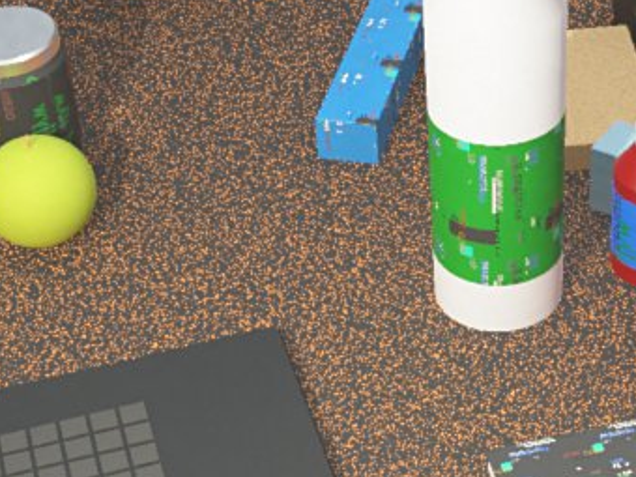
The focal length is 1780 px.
Give me the depth of the point at (51, 462). I need it in centimeters. Leave out the unit.
=> 111.1
What is the distance between the camera and the point at (251, 247), in centimeters? Leave out the unit.
=> 128.0
Report the depth value at the point at (505, 94). I need it in centimeters. Leave out the unit.
=> 107.1
Judging from the image, how far is the point at (582, 223) from the point at (505, 94), in centimeters? Leave out the unit.
=> 23.0
Tell me which of the point at (43, 431) and the point at (584, 187) sits nearer to the lens.
=> point at (43, 431)
